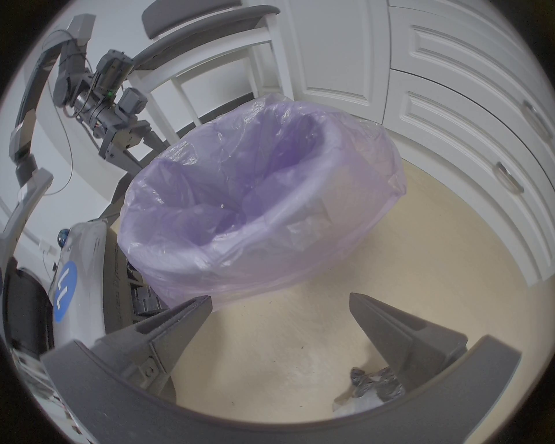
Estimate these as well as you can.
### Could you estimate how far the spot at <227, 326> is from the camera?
I'd say 252 millimetres.

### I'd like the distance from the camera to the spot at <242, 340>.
Looks like 232 millimetres.

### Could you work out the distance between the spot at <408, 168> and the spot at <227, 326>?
Looks like 637 millimetres.

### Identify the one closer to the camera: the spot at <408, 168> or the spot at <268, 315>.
The spot at <268, 315> is the nearer one.

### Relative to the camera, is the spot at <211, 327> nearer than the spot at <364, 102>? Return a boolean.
true

